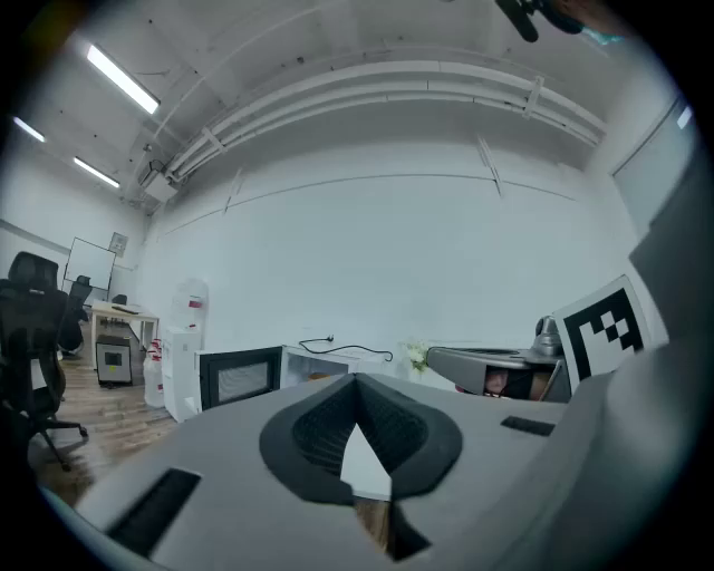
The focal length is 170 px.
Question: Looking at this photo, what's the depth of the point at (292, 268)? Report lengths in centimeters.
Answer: From where the picture was taken, the point at (292, 268) is about 118.5 centimeters away.

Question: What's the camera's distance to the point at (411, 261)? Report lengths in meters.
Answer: The distance from the camera to the point at (411, 261) is 0.994 meters.

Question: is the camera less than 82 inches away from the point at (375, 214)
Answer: yes

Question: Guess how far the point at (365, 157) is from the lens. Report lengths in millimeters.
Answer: From the lens, the point at (365, 157) is about 1256 millimeters away.

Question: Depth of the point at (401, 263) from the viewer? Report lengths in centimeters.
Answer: In camera coordinates, the point at (401, 263) has a depth of 100.5 centimeters.

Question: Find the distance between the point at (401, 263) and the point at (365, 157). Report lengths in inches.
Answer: A string stretched from the point at (401, 263) to the point at (365, 157) would measure 40.5 inches.

